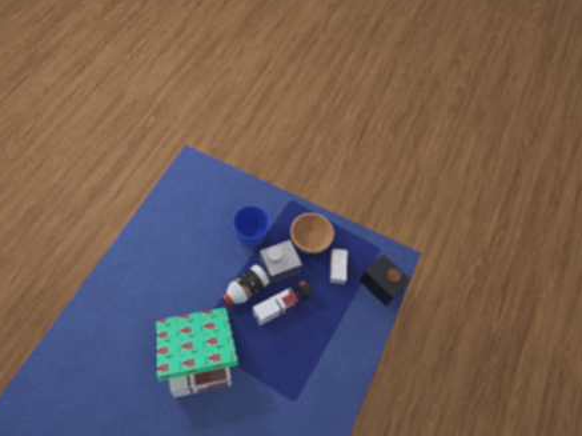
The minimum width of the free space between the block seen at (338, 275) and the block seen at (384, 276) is 3.5 cm.
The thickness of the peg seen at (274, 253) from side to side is 3.3 cm.
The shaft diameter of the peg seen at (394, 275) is 3.1 cm.
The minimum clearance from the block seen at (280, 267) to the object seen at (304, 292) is 3.5 cm.
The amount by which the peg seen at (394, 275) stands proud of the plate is 0.9 cm.
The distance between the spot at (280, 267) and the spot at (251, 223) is 15.7 cm.
